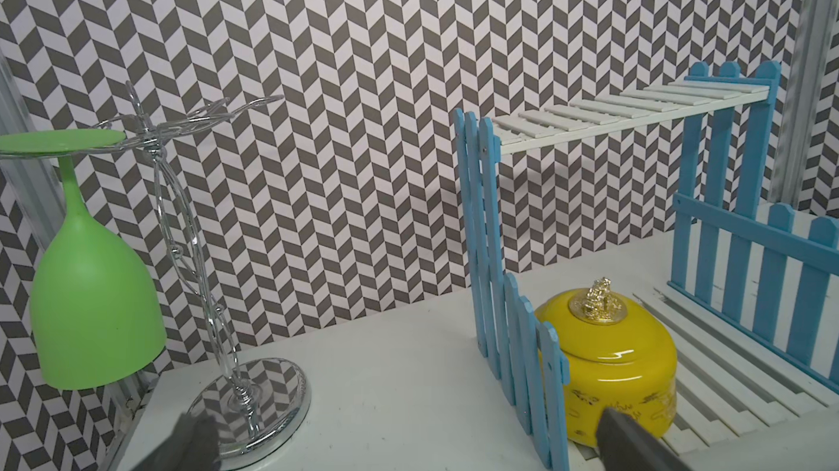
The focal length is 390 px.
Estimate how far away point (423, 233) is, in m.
0.631
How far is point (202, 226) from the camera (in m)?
0.560
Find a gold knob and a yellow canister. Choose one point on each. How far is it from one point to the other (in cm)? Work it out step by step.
Gold knob: pixel (598, 304), depth ≈ 36.0 cm
Yellow canister: pixel (618, 346), depth ≈ 34.0 cm
Difference across the image ≈ 3.0 cm
Depth difference = 36.0 - 34.0 = 2.0 cm
Straight-line distance = √(difference across the image² + depth difference²) = √(3.0² + 2.0²) = 3.6 cm
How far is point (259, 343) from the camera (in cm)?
62.3
